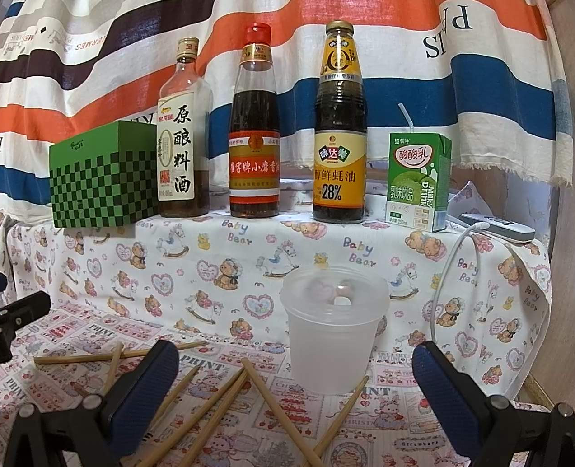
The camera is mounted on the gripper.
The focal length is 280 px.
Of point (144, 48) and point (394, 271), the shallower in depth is point (394, 271).
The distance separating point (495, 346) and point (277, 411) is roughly 11.4 in.
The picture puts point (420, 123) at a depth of 11.7 in.
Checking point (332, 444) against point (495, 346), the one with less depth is point (332, 444).
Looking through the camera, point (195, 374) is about 9.8 in away.
